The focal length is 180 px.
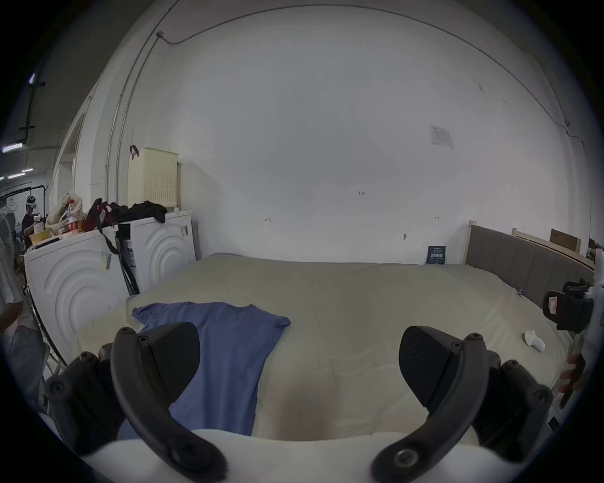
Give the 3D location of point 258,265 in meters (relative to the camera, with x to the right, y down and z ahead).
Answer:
(-0.272, 0.146, 1.076)

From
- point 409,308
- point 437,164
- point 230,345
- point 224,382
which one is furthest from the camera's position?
point 437,164

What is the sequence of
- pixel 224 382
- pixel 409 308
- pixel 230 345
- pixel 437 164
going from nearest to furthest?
pixel 224 382 < pixel 230 345 < pixel 409 308 < pixel 437 164

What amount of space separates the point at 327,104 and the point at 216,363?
1480 millimetres

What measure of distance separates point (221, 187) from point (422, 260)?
63.49 inches

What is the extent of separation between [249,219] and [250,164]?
1.319 ft

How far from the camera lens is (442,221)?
41.88 inches

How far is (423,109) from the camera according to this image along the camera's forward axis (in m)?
0.894

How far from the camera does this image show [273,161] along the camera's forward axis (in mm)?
1137

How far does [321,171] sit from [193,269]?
1010 mm

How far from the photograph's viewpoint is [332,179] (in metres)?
1.116

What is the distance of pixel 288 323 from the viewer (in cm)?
54.2

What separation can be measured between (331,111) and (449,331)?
4.513 ft

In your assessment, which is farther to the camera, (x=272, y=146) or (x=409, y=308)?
(x=272, y=146)

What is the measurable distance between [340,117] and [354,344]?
1285mm

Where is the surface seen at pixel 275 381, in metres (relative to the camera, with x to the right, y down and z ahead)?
(-0.063, 0.320, 0.327)

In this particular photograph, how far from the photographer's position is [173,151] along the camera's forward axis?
3.933 ft

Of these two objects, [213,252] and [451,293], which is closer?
[451,293]

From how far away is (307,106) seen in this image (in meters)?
1.017

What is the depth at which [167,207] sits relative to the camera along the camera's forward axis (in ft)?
3.626

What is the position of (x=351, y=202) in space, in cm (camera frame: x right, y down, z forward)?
(32.4, -25.9, 113.2)

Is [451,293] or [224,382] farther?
[451,293]

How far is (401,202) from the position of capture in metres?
1.085
